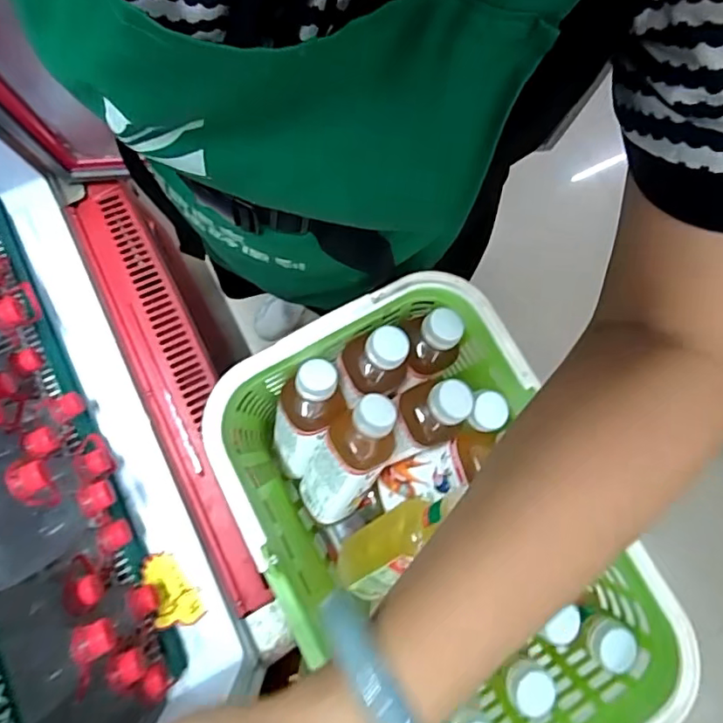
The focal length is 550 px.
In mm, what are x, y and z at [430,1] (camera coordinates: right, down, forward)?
(24, -127, 174)

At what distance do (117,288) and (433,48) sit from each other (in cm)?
88.8

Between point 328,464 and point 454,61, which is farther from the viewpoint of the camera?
point 328,464

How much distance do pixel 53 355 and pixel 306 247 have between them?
1.998ft

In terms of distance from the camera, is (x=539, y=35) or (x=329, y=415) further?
(x=329, y=415)

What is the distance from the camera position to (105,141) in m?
0.921

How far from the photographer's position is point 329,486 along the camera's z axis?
1.968ft

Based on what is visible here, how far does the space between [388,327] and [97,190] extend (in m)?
0.737

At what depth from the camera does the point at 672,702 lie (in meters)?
0.497

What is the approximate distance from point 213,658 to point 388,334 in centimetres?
55.9

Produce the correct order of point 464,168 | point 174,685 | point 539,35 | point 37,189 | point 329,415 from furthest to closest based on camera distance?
1. point 37,189
2. point 174,685
3. point 329,415
4. point 464,168
5. point 539,35

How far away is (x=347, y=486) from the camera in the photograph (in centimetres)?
58.9

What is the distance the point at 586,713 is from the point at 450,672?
43.3cm

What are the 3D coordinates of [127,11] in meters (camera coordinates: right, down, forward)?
(-0.076, -0.114, 0.163)

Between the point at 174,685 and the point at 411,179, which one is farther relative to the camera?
the point at 174,685

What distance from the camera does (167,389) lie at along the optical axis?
93.5 cm

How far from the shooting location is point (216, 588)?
0.848 m

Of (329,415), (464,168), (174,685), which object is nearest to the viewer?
(464,168)

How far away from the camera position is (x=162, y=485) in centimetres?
87.6

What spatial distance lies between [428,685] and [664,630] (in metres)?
0.427

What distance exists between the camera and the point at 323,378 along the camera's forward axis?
1.843 ft

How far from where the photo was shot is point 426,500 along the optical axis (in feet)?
1.991

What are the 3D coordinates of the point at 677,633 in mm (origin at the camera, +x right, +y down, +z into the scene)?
(277, 230, 514)
